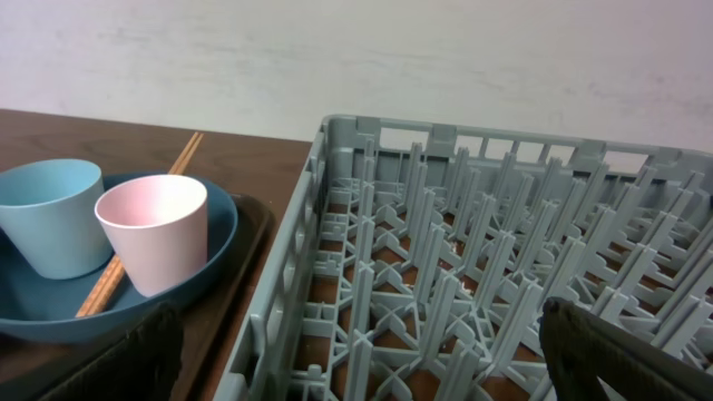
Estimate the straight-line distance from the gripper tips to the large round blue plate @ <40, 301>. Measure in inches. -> 12.5 inches
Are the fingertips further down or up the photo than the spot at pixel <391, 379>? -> up
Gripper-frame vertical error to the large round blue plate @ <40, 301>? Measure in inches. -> 4.8 inches down
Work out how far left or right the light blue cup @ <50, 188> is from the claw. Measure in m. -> 0.258 meters to the left
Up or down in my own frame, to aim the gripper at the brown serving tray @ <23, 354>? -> down
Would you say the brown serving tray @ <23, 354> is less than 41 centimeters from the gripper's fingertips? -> yes
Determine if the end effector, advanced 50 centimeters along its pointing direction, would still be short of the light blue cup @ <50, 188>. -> no
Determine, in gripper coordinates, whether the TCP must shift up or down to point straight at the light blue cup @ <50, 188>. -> down
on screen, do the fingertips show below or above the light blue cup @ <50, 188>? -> below
